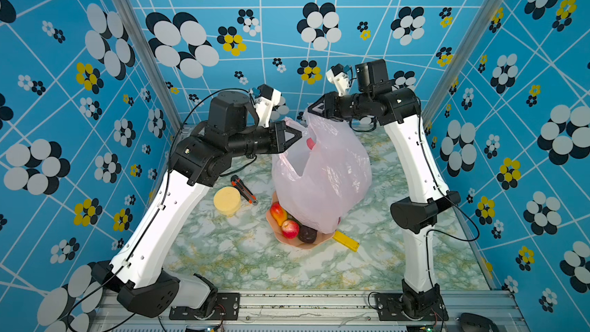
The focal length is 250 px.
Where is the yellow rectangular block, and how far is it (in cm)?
(348, 242), 86.7 cm
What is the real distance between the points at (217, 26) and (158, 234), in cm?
77.4
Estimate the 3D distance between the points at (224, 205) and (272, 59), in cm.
59.6
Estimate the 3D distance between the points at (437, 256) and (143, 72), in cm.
125.2
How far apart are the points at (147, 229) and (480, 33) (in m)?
1.146
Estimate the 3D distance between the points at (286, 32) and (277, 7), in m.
0.090
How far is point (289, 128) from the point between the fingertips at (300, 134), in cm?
4.4
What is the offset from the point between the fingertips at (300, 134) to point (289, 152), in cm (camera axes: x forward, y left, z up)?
-2.2, 2.7, -4.2
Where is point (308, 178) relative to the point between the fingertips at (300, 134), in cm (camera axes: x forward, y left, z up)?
0.7, -1.9, -10.6
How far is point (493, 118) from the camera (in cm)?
84.5
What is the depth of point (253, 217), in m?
0.937
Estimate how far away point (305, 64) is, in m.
1.028
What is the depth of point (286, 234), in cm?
83.0
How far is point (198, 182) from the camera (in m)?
0.405
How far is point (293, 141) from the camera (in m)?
0.576
